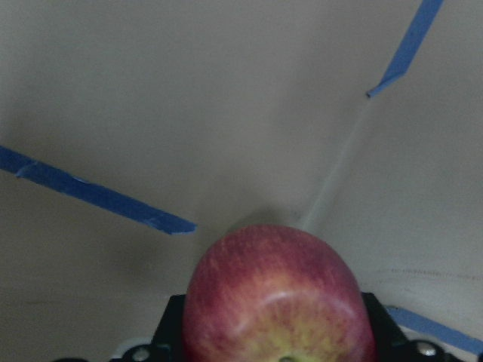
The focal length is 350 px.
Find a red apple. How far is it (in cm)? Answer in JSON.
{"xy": [274, 297], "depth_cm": 11.6}
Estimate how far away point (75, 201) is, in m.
0.164
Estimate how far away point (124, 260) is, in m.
0.172
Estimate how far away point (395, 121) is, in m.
0.179
